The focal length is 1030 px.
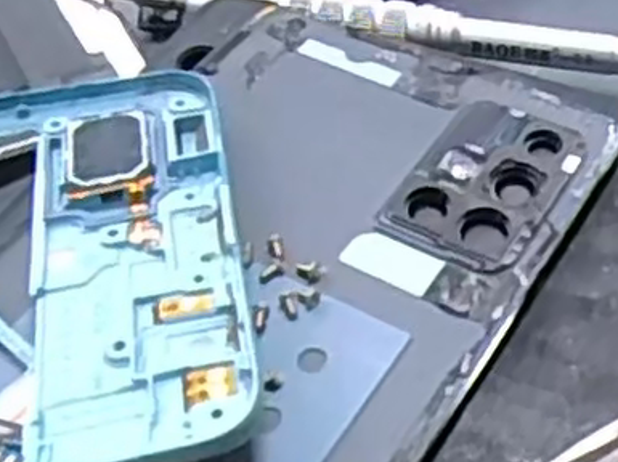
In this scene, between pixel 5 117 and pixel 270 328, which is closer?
pixel 270 328

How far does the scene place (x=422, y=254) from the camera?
151 mm

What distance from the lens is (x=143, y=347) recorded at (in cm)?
13.8

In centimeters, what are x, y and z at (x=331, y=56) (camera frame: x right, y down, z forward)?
(0.4, -3.1, 18.2)

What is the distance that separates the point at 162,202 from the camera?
0.511 feet

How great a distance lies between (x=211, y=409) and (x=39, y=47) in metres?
0.109

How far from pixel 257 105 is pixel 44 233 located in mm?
42

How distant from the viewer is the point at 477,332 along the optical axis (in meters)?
0.139

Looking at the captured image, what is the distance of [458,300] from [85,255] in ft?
0.170

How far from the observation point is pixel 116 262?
0.490 feet

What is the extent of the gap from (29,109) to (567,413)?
0.318 ft

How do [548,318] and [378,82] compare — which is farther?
[378,82]

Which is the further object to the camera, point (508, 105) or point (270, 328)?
point (508, 105)

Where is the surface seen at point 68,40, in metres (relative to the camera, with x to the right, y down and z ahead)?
(-0.047, -0.038, 0.213)

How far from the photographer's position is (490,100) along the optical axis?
168 mm

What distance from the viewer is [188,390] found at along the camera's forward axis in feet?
0.434

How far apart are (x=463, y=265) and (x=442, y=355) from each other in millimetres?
16

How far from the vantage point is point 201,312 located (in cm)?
14.1

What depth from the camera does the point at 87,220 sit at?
0.507 feet

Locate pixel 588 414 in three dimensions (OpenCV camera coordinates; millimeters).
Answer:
(36, 24, 133)

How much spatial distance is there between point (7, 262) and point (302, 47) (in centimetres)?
6.1
